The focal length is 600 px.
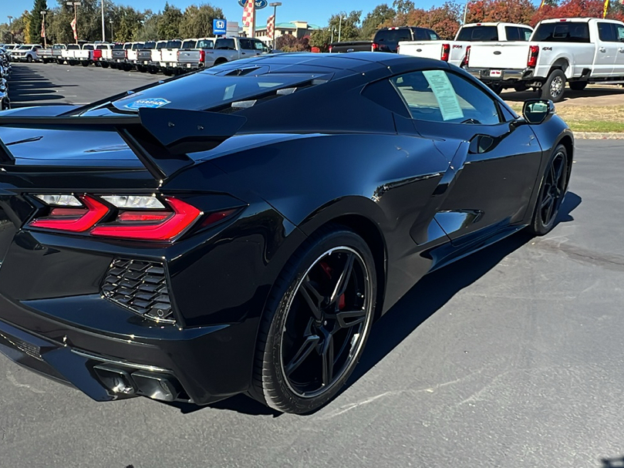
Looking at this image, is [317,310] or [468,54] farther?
[468,54]

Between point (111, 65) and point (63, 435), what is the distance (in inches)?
1732

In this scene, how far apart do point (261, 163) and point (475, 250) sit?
2010 millimetres

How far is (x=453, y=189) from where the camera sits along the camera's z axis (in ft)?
11.1

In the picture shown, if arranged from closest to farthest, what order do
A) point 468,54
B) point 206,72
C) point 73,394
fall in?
point 73,394, point 206,72, point 468,54

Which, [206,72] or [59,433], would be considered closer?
[59,433]

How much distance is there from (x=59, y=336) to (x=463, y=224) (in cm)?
239

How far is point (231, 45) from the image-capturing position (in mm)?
28818

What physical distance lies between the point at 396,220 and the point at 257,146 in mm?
899

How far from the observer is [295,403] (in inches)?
96.1

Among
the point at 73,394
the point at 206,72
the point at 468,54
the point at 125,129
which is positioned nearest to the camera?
the point at 125,129

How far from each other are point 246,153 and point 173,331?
28.0 inches

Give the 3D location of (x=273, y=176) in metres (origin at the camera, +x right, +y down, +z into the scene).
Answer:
(-0.15, -0.21, 2.21)

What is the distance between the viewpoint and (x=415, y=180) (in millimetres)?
3017

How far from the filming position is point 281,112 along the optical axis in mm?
2662

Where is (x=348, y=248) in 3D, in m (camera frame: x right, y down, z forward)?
(0.15, 0.06, 2.56)

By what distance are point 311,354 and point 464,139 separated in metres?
1.69

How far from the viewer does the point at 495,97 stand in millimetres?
4324

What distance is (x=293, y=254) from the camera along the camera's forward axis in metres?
2.26

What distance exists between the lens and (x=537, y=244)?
5022mm

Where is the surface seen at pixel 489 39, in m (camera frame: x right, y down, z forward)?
(4.89, -5.42, 17.44)

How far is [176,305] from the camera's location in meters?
1.90

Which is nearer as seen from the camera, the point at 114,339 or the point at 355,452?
the point at 114,339
